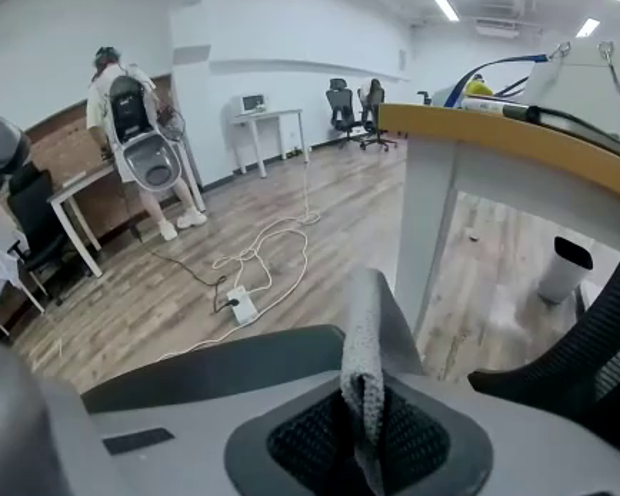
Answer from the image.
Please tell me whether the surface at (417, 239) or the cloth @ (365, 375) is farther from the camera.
The surface at (417, 239).
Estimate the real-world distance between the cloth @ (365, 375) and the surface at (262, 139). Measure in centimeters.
About 337.6 cm.
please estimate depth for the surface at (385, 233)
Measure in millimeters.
About 1317 mm.
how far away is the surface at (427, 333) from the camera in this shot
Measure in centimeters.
About 70.3 cm.
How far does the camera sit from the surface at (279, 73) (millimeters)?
About 2658 mm.
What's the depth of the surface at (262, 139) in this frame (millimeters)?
About 2975 mm.
